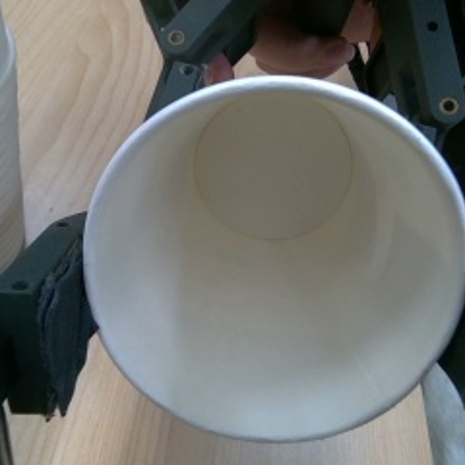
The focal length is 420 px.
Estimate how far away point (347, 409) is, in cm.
8.6
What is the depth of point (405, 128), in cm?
6.7
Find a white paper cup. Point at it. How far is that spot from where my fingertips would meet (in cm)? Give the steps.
Where the fingertips would meet: pixel (241, 260), depth ~ 11.4 cm
White paper cup: pixel (278, 247), depth ~ 15.1 cm
Forward = object depth - fingertip depth = 15.1 - 11.4 = 3.7 cm
Right of the fingertips ~ 1.6 cm
Down from the fingertips ~ -0.2 cm
Total distance = sqrt(forward**2 + right**2 + down**2) = sqrt(3.7**2 + 1.6**2 + (-0.2)**2) = 4.0 cm
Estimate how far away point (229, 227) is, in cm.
15.7
